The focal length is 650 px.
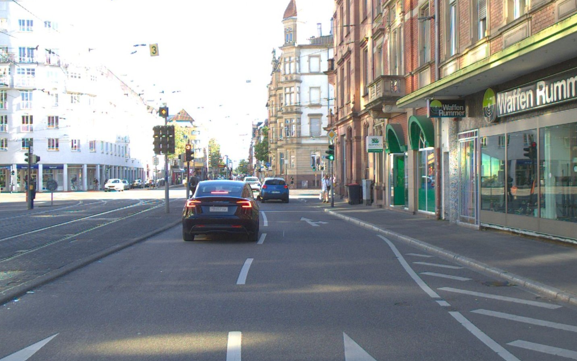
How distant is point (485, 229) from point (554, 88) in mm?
5422

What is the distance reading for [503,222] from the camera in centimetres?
1637

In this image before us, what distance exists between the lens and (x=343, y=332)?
667 cm

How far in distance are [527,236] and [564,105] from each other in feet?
11.8

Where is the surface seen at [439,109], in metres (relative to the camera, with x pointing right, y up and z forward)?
(4.37, 1.95, 18.70)

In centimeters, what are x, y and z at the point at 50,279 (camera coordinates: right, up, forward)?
(-349, -138, 961)

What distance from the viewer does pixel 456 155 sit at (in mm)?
19789

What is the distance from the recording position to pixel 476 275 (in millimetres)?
10461

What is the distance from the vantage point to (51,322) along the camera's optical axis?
6906 millimetres

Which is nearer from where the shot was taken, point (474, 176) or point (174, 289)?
point (174, 289)

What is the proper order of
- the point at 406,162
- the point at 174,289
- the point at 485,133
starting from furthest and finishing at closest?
the point at 406,162 > the point at 485,133 > the point at 174,289

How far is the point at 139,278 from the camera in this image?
10.1m

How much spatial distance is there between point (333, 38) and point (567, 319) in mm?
40265

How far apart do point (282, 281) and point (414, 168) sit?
639 inches

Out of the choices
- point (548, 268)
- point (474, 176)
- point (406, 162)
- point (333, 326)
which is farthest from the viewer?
point (406, 162)

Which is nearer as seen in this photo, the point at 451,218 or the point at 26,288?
the point at 26,288

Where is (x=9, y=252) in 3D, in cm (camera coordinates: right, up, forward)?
(-562, -137, 1323)

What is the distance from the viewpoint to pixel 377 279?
10.1 m

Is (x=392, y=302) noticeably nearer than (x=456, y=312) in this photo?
No

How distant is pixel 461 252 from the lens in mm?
13009

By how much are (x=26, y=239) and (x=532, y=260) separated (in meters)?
11.6

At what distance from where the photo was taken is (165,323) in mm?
6954

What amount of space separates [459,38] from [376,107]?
8.21 meters
